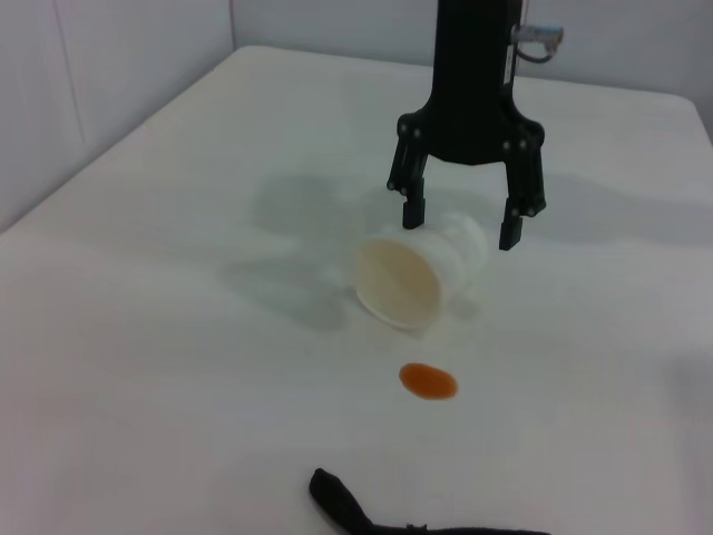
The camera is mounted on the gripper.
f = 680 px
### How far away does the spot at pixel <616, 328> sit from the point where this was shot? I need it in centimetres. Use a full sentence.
The spot at pixel <616, 328> sits 48.1 centimetres from the camera.

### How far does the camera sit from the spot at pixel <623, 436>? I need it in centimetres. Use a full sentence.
The spot at pixel <623, 436> has a depth from the camera of 39.8 centimetres.

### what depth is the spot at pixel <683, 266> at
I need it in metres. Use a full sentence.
The spot at pixel <683, 266> appears at a camera distance of 0.550 metres.

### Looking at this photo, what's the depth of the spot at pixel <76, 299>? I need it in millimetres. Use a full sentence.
The spot at pixel <76, 299> lies at roughly 474 millimetres from the camera.

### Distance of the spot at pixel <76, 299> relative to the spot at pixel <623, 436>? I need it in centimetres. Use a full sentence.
From the spot at pixel <623, 436> to the spot at pixel <76, 299> it is 36.4 centimetres.

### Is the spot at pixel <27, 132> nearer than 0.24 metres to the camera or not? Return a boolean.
false

